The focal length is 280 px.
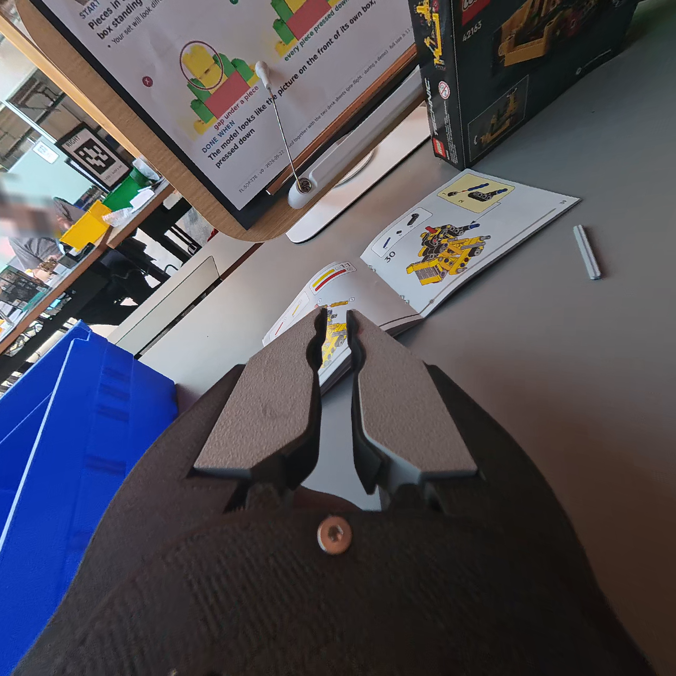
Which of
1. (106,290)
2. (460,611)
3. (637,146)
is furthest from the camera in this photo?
(106,290)

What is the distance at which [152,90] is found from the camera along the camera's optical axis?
0.682ft

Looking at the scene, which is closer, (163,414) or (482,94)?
(482,94)

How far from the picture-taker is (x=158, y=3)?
0.198 metres

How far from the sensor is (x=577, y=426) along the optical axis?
0.122 m

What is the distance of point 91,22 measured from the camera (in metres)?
0.193

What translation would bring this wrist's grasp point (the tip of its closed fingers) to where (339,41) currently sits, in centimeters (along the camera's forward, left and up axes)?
(7.1, -0.2, 21.9)

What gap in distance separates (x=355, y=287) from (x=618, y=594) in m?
0.194

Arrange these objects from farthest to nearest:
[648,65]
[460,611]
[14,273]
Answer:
[14,273]
[648,65]
[460,611]

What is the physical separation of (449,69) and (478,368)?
199 millimetres

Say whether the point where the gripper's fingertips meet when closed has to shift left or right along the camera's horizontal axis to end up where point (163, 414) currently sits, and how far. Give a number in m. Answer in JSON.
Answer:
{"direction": "left", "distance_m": 0.160}

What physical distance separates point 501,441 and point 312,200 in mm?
236

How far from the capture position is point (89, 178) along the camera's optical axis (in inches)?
69.72

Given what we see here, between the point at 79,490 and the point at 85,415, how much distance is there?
0.054 m

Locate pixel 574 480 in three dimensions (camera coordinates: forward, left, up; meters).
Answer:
(0.114, -0.095, -0.057)

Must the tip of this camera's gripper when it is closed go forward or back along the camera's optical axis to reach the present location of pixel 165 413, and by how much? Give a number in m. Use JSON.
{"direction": "forward", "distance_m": 0.110}

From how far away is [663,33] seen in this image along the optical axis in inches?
8.37

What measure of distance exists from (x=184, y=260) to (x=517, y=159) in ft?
6.393

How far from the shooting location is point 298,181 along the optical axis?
22.2 centimetres

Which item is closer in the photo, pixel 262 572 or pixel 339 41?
pixel 262 572

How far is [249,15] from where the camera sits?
209 mm

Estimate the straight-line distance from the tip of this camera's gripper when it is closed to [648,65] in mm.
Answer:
292

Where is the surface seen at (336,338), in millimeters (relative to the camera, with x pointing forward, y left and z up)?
(199, 1, -1)

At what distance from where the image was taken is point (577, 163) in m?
0.192

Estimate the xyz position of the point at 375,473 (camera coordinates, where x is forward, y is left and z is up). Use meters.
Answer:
(0.072, -0.010, -0.035)

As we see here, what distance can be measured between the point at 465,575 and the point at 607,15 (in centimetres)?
35.3

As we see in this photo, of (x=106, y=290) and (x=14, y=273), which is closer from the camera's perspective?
(x=14, y=273)
